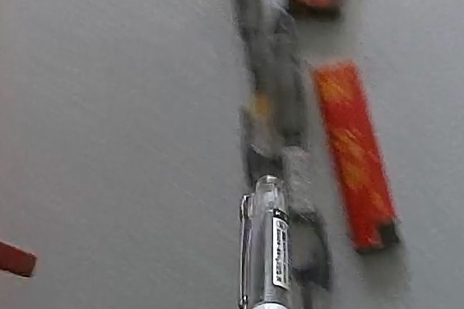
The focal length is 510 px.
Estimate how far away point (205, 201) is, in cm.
21.9
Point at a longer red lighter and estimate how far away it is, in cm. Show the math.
Pixel: (358, 161)
Endpoints: (333, 63), (379, 251)
Apparent size = √((379 - 333)² + (251 - 63)²) = 194 px
Real size ≈ 7.5 cm
Depth = focal length × real size / apparent size = 510 × 7.5 / 194 = 19.7 cm
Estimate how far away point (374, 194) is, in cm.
18.9
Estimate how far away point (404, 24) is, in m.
0.196
